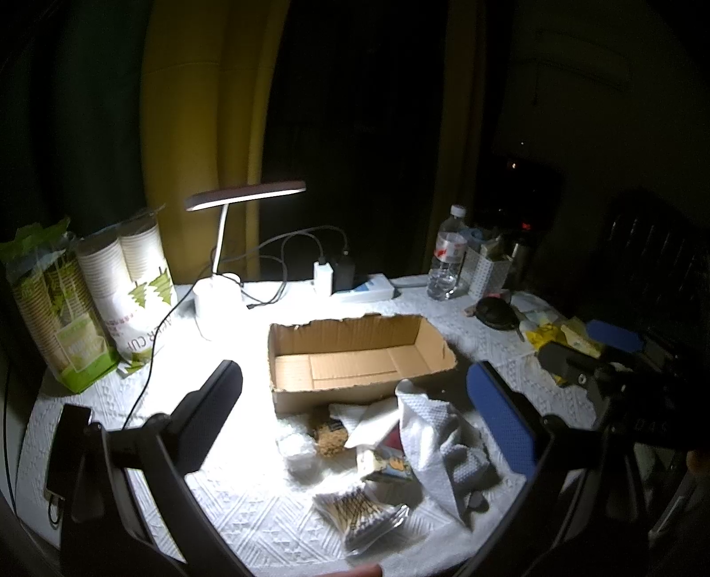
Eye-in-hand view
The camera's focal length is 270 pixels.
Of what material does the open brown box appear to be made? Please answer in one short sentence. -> The open brown box appears to be made of corrugated cardboard.
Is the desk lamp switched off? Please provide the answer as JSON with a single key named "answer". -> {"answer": "no"}
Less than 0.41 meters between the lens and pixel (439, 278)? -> no
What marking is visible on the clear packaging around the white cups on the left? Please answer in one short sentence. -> The packaging bears a green leaf-like design.
